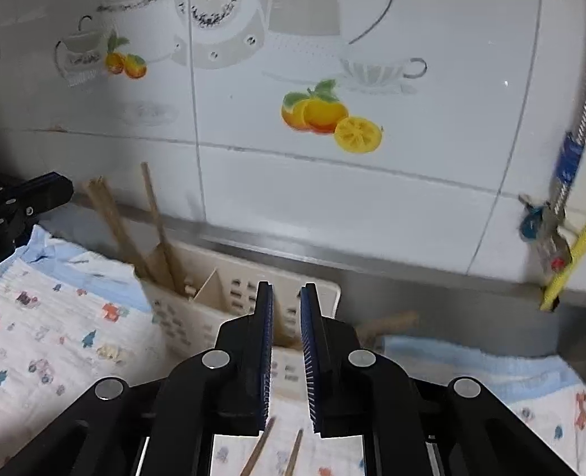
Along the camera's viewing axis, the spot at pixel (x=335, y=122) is 31 centimetres out.
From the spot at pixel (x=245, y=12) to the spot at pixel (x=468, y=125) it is 23 centimetres.
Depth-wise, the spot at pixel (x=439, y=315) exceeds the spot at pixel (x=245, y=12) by 12 centimetres.
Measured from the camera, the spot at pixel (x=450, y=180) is 31 centimetres away.
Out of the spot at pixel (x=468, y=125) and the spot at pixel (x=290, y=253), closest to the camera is the spot at pixel (x=468, y=125).
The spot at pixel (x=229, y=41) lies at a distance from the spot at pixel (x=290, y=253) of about 24 centimetres.
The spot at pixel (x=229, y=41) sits 29 centimetres from the camera.
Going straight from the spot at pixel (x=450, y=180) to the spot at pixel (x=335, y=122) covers 13 centimetres.
